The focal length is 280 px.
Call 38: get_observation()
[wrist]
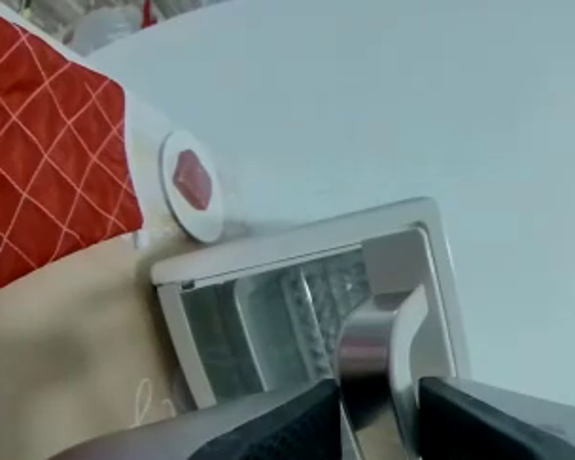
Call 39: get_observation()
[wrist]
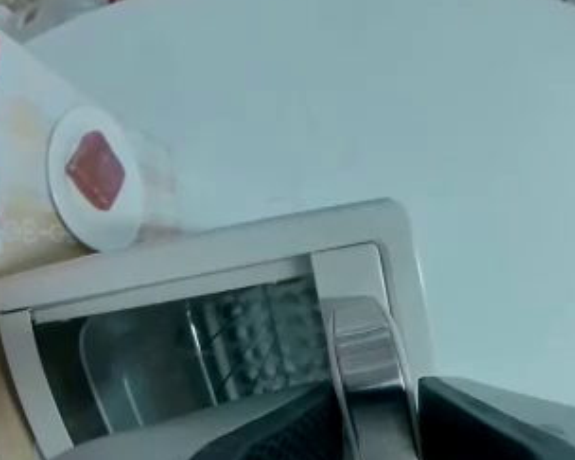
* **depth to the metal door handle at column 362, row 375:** 0.084m
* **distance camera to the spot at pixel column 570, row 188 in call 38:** 0.460m
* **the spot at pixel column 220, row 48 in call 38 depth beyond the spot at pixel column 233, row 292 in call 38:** 0.377m
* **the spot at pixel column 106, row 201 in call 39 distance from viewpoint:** 0.279m
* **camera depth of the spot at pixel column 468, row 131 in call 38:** 0.514m
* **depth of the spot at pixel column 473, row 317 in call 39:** 0.445m
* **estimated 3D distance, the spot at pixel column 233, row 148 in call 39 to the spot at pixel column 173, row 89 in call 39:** 0.177m
